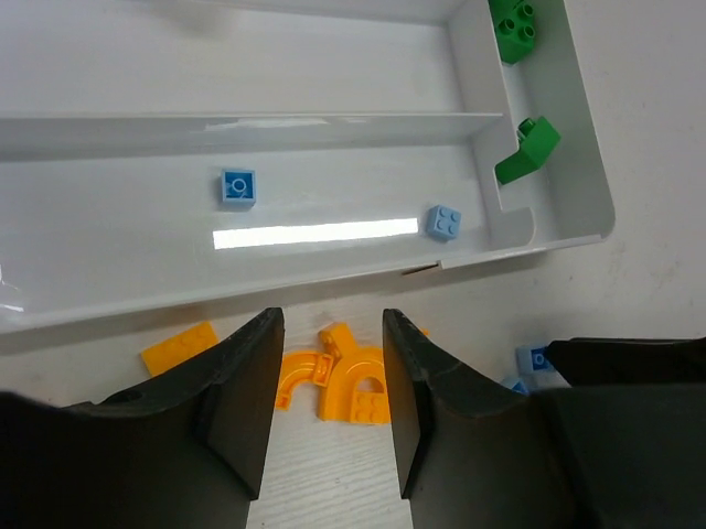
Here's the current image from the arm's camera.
Excluding the object nearer the right edge of the view, which one remains, the blue lego at x=445, y=219 or the orange curved lego at x=305, y=366?
(1) the blue lego (2) the orange curved lego
2
Panning which way, right or left, would be a mistake if you want the blue brick at x=533, y=360 centred in the shot?
(1) left (2) right
1
Turn the picture a quarter turn clockwise: would the blue lego at x=445, y=219 be above or below the orange curved lego at x=305, y=366?
(1) above (2) below
2
To come at the blue brick at x=533, y=360 from its side facing the gripper, should you approach it from its right or left, in the camera's view?
(1) right (2) left
2
